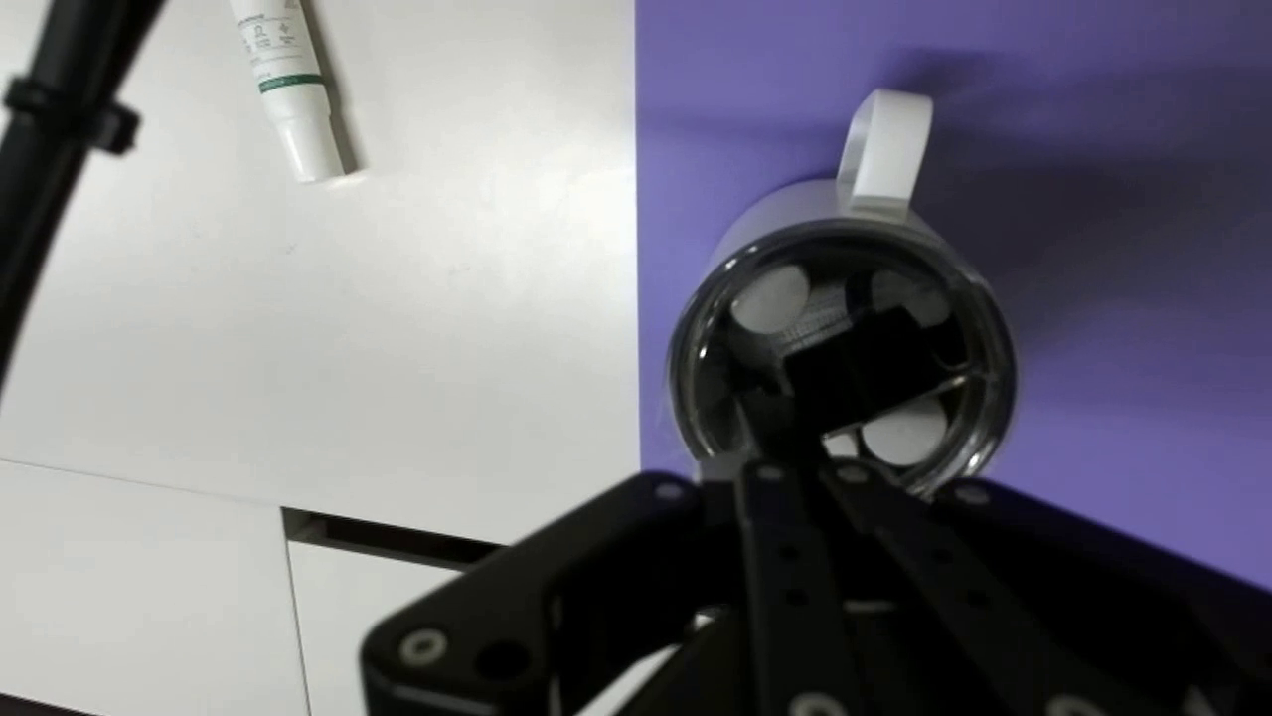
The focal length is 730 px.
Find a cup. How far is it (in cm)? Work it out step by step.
Pixel: (841, 316)
Endpoints: (668, 370), (972, 268)
Apparent size = sqrt((972 - 668)^2 + (370 - 268)^2) = 321 px
True size: about 7.5 cm
Distance from the camera = focal length * true size / apparent size = 730 * 7.5 / 321 = 17.1 cm
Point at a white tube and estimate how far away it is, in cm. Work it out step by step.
Pixel: (298, 100)
Endpoints: (261, 95), (320, 76)
Apparent size = sqrt((320 - 261)^2 + (95 - 76)^2) = 62 px
True size: about 2.2 cm
Distance from the camera = focal length * true size / apparent size = 730 * 2.2 / 62 = 25.9 cm
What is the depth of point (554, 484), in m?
0.329
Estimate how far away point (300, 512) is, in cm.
36.7
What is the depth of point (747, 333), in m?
0.190
